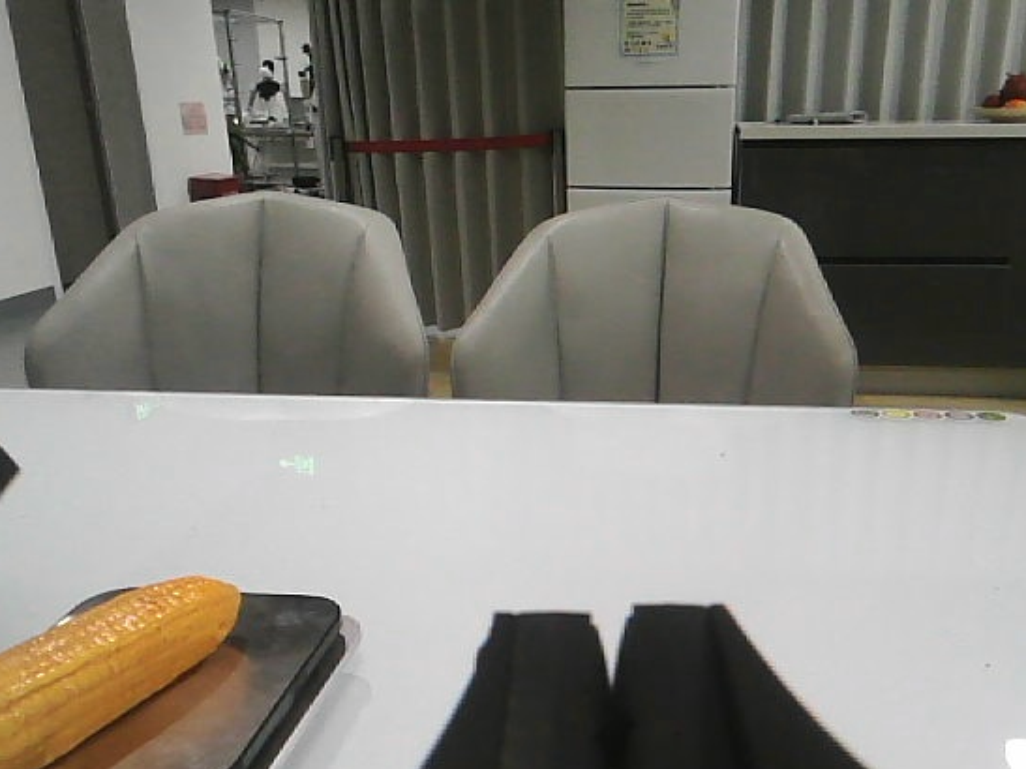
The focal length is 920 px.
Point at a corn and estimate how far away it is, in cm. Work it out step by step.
Location: (75, 676)
Endpoints: (80, 615), (127, 709)
Span in pixels = √((127 − 80)² + (709 − 615)²) = 105 px
Actual span ≈ 4.3 cm
Distance = focal length × actual span ÷ span in pixels = 920 × 4.3 ÷ 105 = 37.7 cm
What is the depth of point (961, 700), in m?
0.447
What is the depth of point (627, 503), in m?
0.668
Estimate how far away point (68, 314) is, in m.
1.127
